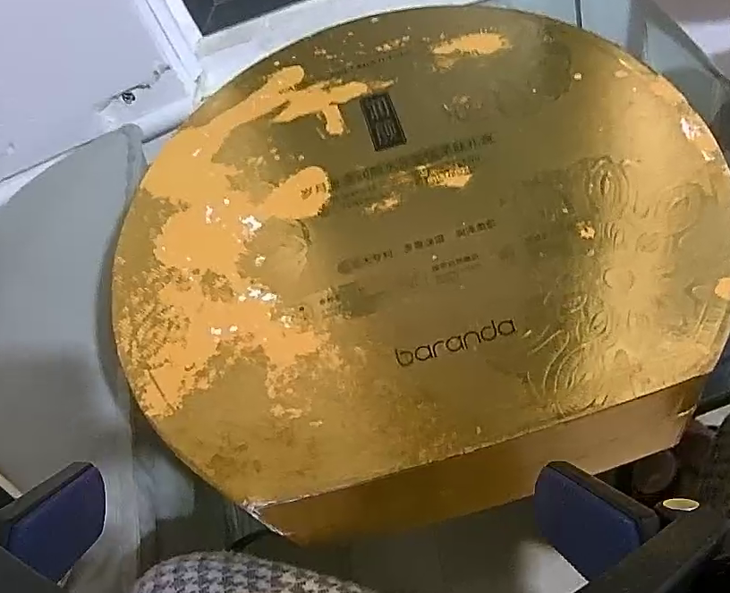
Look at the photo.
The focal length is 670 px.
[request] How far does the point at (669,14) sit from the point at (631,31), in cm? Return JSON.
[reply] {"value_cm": 10.0}
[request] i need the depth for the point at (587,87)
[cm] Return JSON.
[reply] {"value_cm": 37.8}
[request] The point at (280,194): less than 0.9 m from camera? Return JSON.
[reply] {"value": true}
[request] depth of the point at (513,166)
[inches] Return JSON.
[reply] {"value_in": 14.0}
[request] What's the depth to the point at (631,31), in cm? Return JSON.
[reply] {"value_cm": 62.5}
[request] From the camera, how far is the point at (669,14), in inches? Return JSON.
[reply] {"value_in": 26.4}
